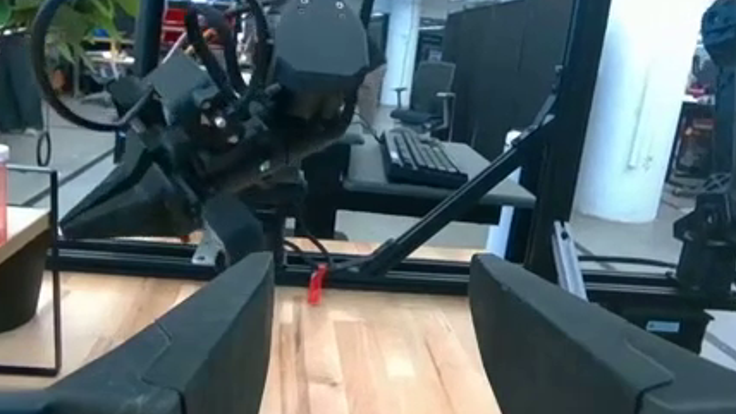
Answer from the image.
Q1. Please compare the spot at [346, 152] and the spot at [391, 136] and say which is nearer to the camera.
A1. The spot at [346, 152].

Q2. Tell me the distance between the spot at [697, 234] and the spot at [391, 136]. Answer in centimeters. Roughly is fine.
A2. 69cm.

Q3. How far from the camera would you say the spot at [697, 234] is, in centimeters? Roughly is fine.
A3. 76cm.

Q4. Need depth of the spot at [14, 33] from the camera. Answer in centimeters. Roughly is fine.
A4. 43cm.

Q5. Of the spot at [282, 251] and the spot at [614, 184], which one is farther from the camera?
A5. The spot at [614, 184].

